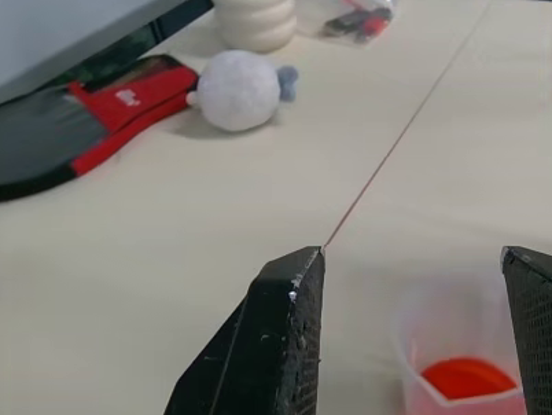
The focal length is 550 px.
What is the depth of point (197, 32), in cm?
71.5
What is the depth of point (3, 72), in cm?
71.1
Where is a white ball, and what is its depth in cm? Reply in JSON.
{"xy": [240, 91], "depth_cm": 50.6}
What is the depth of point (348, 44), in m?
0.664
